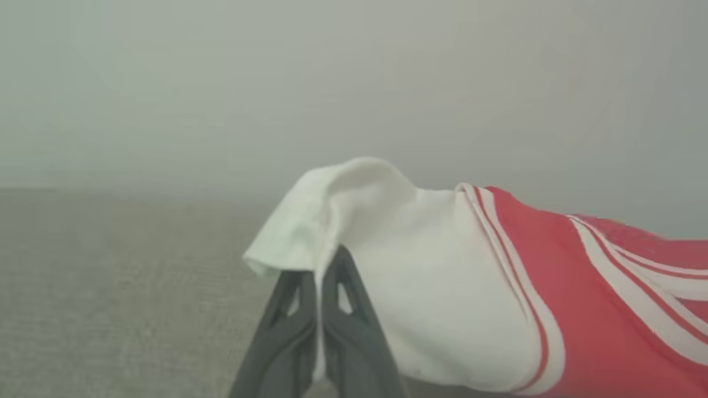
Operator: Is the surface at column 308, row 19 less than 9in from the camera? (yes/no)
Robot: no
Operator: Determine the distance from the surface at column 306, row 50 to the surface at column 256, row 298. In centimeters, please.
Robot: 27.8cm
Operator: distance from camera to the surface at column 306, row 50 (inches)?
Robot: 17.4in
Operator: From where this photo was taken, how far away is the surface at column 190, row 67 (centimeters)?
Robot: 45.1cm
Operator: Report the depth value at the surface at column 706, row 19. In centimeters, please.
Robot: 42.4cm
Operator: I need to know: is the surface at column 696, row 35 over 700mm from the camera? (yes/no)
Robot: no
